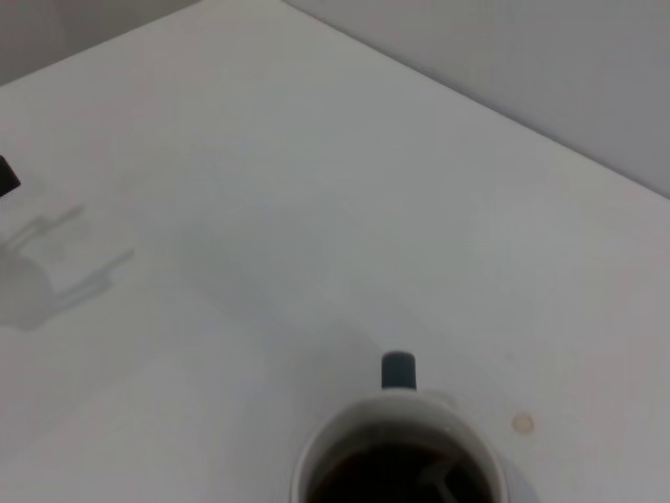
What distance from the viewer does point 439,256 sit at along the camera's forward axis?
414 millimetres

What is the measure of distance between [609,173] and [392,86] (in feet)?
0.637

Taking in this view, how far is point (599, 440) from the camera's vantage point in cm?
32.6

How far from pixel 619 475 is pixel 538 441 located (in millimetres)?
40

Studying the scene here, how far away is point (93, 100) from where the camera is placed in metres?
0.566

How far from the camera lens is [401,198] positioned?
45.3 centimetres

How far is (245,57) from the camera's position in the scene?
597 millimetres

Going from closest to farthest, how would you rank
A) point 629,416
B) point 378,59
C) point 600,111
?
point 629,416 → point 600,111 → point 378,59

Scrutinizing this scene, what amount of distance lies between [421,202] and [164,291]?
0.185 meters

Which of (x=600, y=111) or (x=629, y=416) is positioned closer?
(x=629, y=416)

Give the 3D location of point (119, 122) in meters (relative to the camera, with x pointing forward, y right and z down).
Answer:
(0.540, -0.188, -0.111)

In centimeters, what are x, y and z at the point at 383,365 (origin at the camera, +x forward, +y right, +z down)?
(35.3, 2.3, 6.2)

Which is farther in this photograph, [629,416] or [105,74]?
[105,74]

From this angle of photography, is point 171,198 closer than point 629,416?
No

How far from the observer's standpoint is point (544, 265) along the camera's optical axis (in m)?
0.404

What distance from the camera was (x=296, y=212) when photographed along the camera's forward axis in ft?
1.477

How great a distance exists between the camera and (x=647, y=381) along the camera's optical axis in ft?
1.134

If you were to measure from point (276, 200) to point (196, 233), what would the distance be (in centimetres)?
6.2

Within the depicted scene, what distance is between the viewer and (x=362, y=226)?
0.436 m

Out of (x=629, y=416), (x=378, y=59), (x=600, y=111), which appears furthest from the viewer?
(x=378, y=59)

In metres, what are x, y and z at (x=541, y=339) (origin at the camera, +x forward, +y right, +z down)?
(0.368, 0.115, 0.050)

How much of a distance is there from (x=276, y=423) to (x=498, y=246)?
184mm

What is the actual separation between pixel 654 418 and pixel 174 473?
249 mm
